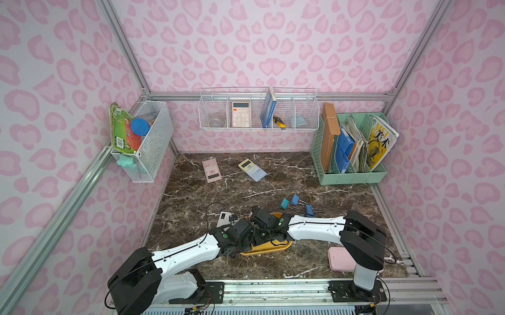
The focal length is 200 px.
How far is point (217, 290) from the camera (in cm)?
75.0
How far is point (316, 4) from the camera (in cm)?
72.5
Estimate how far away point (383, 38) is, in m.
0.802
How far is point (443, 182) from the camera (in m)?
0.751
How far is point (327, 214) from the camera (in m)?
0.962
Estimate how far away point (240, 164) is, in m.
1.155
